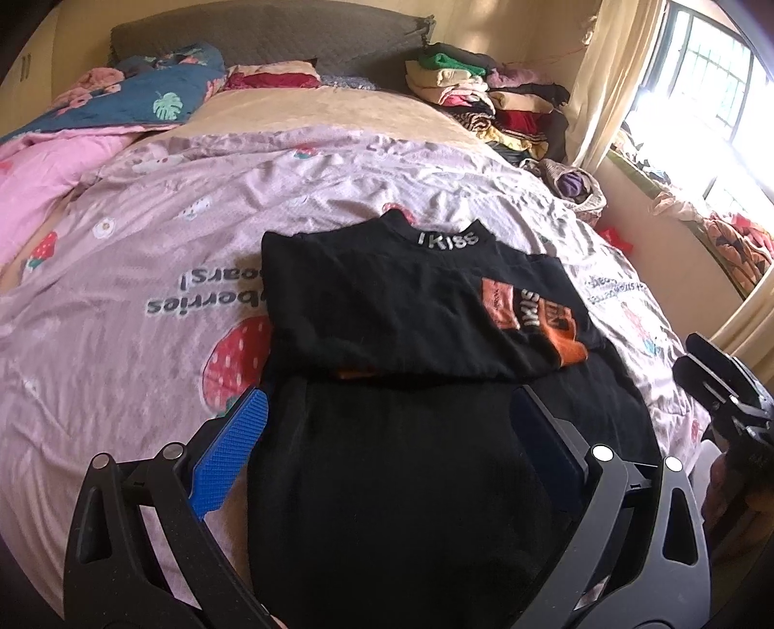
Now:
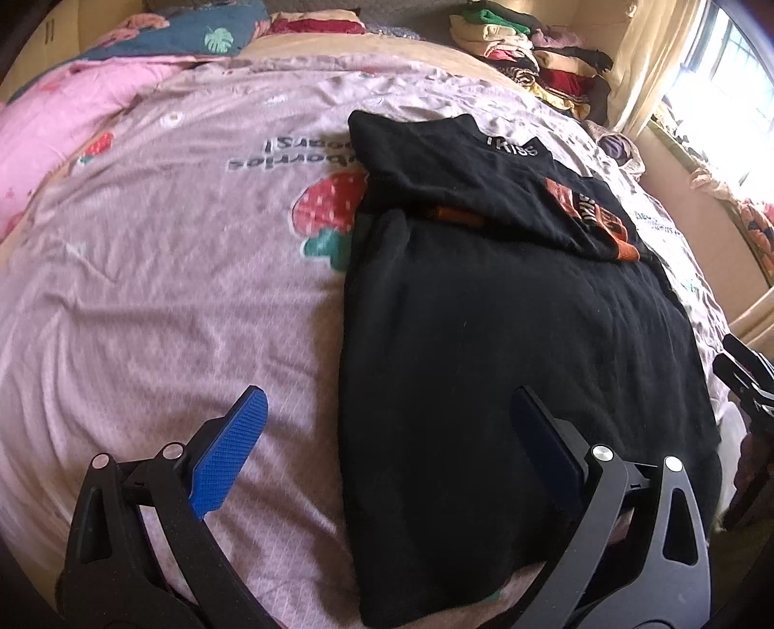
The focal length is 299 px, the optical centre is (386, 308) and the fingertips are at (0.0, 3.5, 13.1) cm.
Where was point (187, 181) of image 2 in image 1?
[114, 325]
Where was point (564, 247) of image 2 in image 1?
[491, 378]
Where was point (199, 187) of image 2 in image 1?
[123, 336]
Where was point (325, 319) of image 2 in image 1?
[234, 502]
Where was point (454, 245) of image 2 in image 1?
[356, 412]
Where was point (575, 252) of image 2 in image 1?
[505, 380]
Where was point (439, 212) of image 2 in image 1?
[342, 376]
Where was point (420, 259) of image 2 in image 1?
[317, 441]
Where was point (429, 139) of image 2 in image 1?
[345, 261]
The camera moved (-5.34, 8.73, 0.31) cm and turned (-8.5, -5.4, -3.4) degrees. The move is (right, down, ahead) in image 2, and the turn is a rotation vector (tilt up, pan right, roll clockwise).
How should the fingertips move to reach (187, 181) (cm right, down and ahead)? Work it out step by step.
Same point in image 1: (114, 325)
Lens distortion: too large to triangulate
Depth by eye ≈ 20.8 cm
Right of the camera ≈ -17.9 cm
Down from the camera ≈ -11.5 cm
Offset = (right, down, depth) − fingertips = (-17.9, -11.5, 20.8) − (0.0, 3.5, 13.1) = (-17.9, -15.0, 7.7) cm
Between the fingers? no
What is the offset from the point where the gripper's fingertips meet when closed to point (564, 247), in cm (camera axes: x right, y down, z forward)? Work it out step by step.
Same point in image 1: (491, 378)
Lens distortion: too large to triangulate
Depth by eye ≈ 23.5 cm
Right of the camera ≈ 16.3 cm
Down from the camera ≈ -5.6 cm
Offset = (right, down, depth) − fingertips = (16.3, -5.6, 23.5) − (0.0, 3.5, 13.1) = (16.3, -9.1, 10.4) cm
Between the fingers? no
